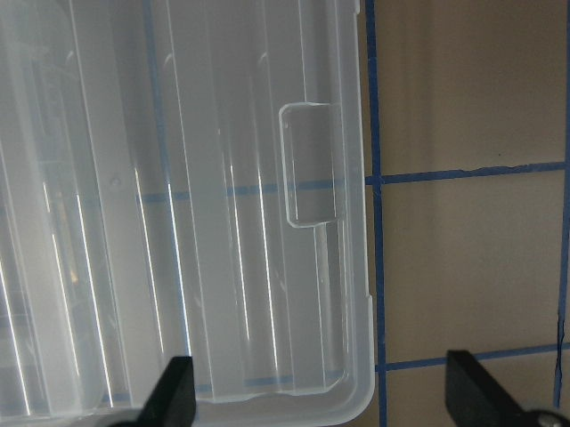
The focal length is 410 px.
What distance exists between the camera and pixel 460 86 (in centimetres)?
47.3

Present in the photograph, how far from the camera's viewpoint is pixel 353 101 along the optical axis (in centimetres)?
30.8

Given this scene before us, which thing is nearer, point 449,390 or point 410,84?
point 449,390

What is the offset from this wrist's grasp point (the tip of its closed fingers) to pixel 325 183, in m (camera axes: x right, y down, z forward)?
(0.027, -0.087, 0.250)

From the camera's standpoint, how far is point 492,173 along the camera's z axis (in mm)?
494

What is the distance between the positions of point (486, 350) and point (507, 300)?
0.235 feet

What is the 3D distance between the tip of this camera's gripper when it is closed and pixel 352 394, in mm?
195

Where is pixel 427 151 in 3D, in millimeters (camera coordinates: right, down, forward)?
(164, -72, 483)

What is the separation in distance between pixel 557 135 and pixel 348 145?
337 millimetres

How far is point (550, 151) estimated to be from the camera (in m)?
0.496

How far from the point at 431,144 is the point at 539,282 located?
23.0 centimetres

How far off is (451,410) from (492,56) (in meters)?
0.448

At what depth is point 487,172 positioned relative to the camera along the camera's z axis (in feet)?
1.618

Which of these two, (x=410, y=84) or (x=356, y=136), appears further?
(x=410, y=84)

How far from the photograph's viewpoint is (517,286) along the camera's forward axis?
522 mm

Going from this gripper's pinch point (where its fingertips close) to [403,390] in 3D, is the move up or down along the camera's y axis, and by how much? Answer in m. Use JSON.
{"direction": "down", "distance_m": 0.171}

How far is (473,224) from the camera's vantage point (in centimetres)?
50.3

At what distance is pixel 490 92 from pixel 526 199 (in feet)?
0.452

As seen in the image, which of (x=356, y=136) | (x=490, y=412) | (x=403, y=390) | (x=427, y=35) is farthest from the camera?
(x=403, y=390)

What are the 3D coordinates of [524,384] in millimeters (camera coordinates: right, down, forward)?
(316, 228, 548)

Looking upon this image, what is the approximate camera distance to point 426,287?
20.16 inches

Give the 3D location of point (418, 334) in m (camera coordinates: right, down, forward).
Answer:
(0.165, 0.153, 0.522)

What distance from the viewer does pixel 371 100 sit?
46.8cm

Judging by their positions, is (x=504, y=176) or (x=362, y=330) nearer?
(x=362, y=330)

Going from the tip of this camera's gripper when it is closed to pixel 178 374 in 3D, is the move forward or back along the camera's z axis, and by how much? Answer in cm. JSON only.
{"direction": "back", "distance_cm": 2.9}

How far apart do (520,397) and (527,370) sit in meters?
0.039

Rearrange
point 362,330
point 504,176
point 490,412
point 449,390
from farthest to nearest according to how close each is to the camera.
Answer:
point 504,176, point 362,330, point 449,390, point 490,412
